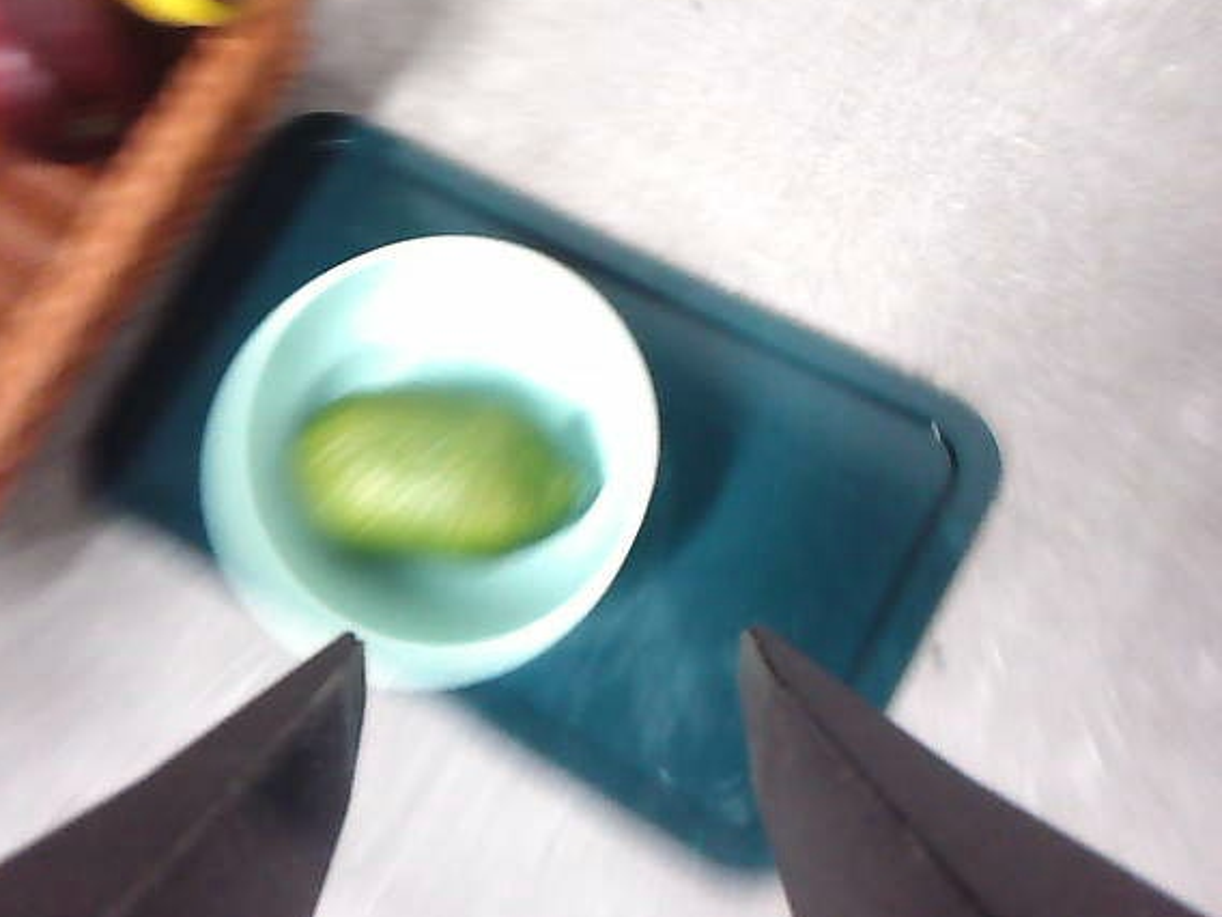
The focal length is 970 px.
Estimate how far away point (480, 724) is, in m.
0.300
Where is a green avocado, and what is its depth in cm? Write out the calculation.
Position in the image: (444, 474)
Edge pixels: (286, 468), (587, 483)
Span in pixels = sqrt((587 - 286)^2 + (483 - 468)^2) = 301 px
Actual span ≈ 8.7 cm
Distance from the camera = focal length * actual span / span in pixels = 970 * 8.7 / 301 = 28.0 cm
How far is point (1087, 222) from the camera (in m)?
0.307
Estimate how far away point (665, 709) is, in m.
0.293
